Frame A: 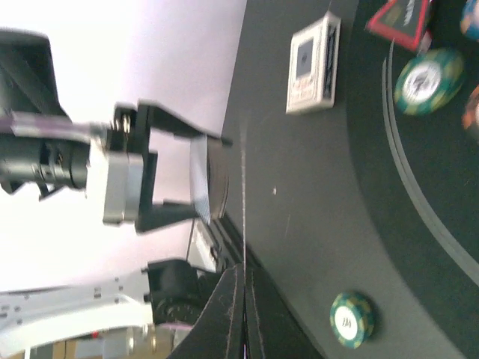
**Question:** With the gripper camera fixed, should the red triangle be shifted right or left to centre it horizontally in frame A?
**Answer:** left

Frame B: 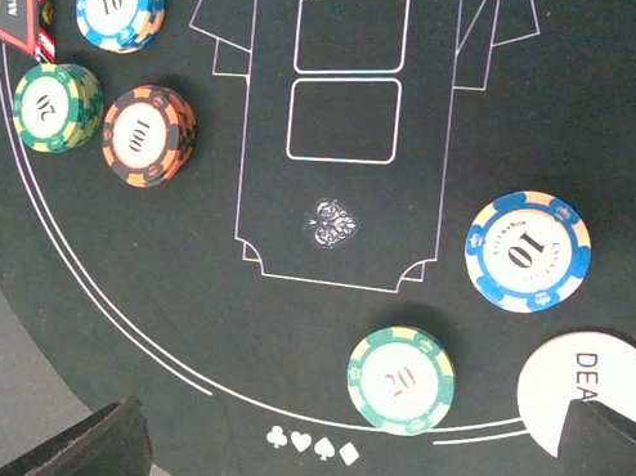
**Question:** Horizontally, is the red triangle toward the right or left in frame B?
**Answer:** left

